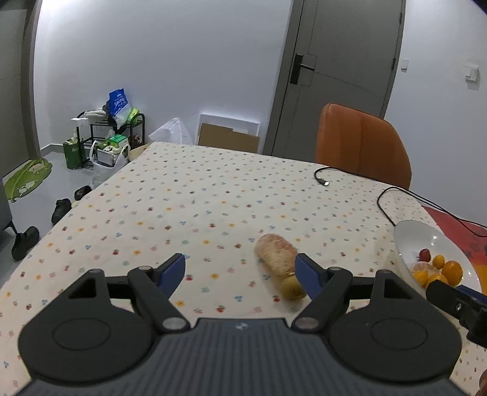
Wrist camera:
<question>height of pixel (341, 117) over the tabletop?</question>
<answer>4.5 inches</answer>
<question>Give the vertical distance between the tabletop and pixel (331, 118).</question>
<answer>4.2 inches</answer>
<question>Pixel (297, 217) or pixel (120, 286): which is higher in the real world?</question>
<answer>pixel (120, 286)</answer>
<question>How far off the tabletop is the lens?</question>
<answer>7.3 inches</answer>
